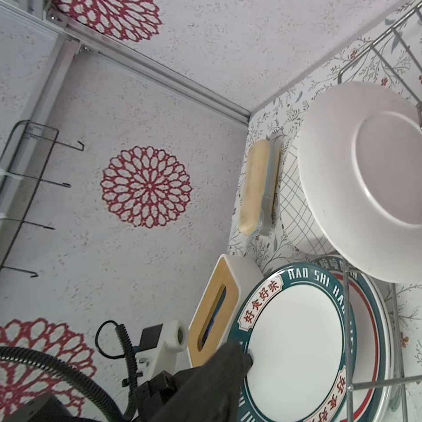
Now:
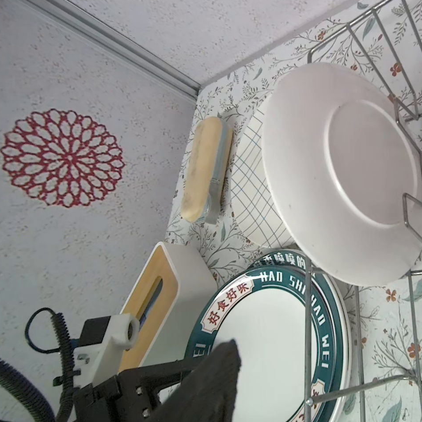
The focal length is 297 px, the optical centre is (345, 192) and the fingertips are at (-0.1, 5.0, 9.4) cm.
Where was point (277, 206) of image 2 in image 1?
[313, 212]
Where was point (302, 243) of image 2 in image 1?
[337, 244]
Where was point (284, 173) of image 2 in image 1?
[318, 183]
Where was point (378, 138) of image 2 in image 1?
[405, 144]
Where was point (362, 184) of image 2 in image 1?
[390, 188]
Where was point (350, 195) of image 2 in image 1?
[378, 199]
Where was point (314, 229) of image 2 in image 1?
[347, 231]
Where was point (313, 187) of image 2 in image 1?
[344, 194]
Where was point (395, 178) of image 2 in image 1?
out of view
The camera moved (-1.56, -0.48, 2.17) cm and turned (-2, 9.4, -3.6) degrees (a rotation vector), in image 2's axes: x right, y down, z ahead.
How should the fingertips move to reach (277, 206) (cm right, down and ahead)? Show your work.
In image 1: (313, 212)
Lens distortion: small
Corrected for the turn = (313, 212) rotated by (2, -9.4, 3.6) degrees = (262, 198)
Parallax in x = 262 - 277 = -15 px
Pixels from centre = 262 - 345 = -83 px
Depth = (focal length * move right - pixels from centre * move ahead) / parallax = (297 * (-1.56) - (-83) * 2.17) / (-15) = (-463.32 - (-180.11)) / (-15) = -283.21 / (-15) = 18.9 cm
Right of the camera = (x - centre x) * depth / focal length = (277 - 345) * 18.9 / 297 = -4.3 cm
Down from the camera = (y - centre y) * depth / focal length = (206 - 192) * 18.9 / 297 = 0.9 cm
From the fingertips = (right, down, depth) - fingertips = (-4.3, 0.9, 18.9) - (-0.1, 5.0, 9.4) = (-4.2, -4.1, 9.5) cm
Between the fingers? no
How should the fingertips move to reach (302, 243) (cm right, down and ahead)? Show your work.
In image 1: (337, 244)
Lens distortion: small
Corrected for the turn = (337, 244) rotated by (2, -9.4, 3.6) degrees = (285, 232)
Parallax in x = 285 - 302 = -17 px
Pixels from centre = 285 - 345 = -60 px
Depth = (focal length * move right - pixels from centre * move ahead) / parallax = (297 * (-1.56) - (-60) * 2.17) / (-17) = (-463.32 - (-130.2)) / (-17) = -333.12 / (-17) = 19.6 cm
Right of the camera: about -2.8 cm
Down from the camera: about 3.2 cm
From the fingertips = (right, down, depth) - fingertips = (-2.8, 3.2, 19.6) - (-0.1, 5.0, 9.4) = (-2.7, -1.8, 10.2) cm
Between the fingers? no
